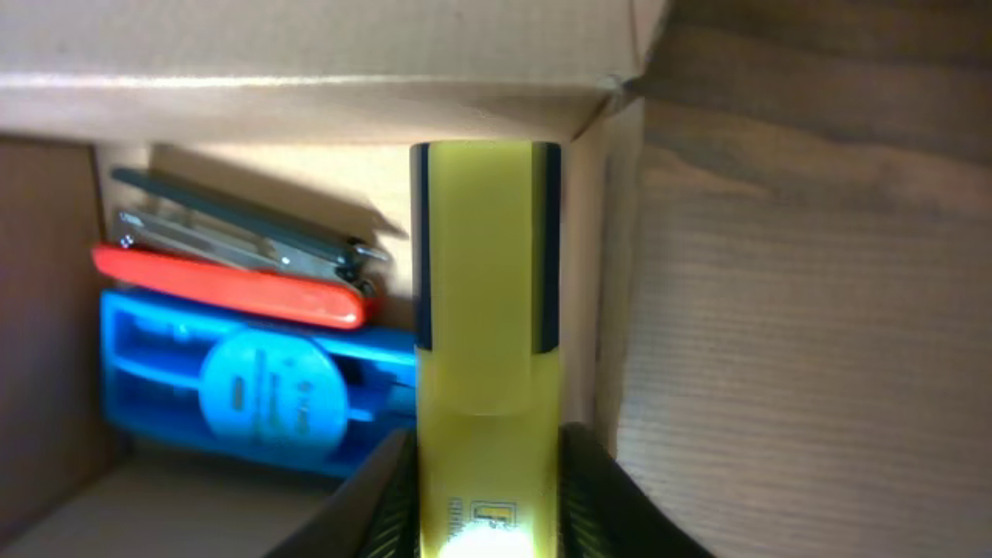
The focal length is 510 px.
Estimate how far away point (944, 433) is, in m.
0.18
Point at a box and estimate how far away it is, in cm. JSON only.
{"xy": [270, 98], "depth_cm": 9.8}
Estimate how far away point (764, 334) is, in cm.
18.4
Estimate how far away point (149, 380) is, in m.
0.18
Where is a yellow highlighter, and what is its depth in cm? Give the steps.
Position in the image: (487, 183)
Edge pixels: (417, 349), (557, 349)
Size in pixels = 557 - 417 = 140 px
Physical size: about 2.2 cm
Distance = focal length * physical size / size in pixels = 510 * 2.2 / 140 = 8.0 cm
